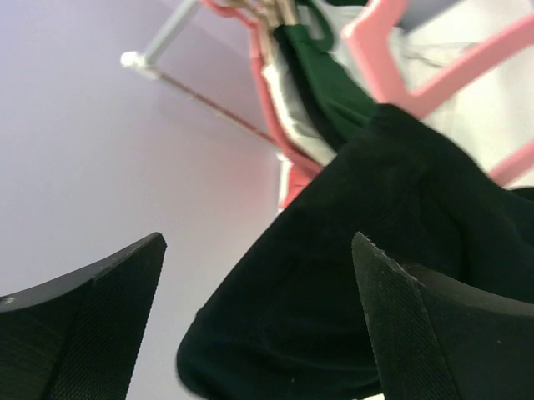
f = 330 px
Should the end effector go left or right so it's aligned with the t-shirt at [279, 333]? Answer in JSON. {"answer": "right"}
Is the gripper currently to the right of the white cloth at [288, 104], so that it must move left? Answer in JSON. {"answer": false}
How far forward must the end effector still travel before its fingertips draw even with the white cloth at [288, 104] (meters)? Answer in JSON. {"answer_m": 0.297}
